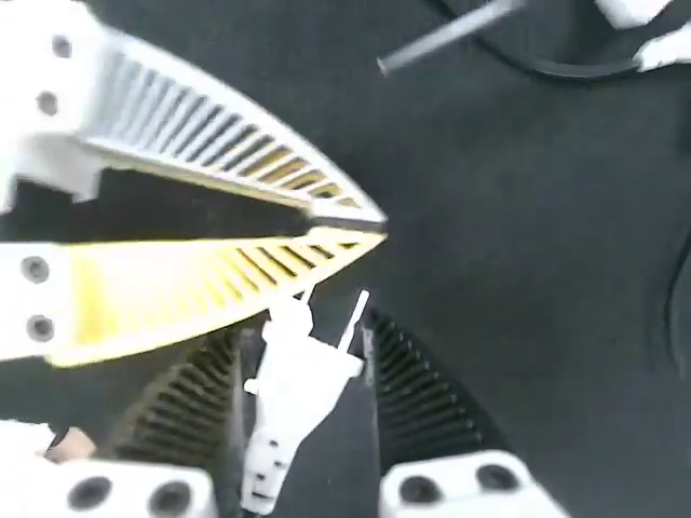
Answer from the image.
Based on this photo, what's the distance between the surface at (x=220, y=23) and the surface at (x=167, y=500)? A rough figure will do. 18 cm
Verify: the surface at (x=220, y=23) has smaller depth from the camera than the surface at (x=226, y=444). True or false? false
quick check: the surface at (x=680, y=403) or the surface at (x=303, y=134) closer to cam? the surface at (x=303, y=134)
